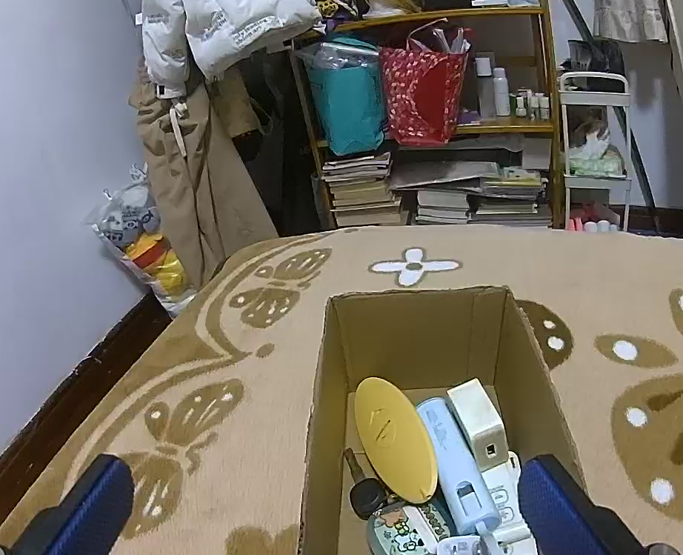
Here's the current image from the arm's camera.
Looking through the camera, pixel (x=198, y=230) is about 126 cm away.
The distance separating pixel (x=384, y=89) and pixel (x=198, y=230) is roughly 64 cm.
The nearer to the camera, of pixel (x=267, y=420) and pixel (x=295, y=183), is pixel (x=267, y=420).
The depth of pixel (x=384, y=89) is 110 cm.
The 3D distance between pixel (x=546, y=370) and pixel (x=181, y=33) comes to 103 cm.
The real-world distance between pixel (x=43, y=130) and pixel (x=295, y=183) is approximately 79 cm.
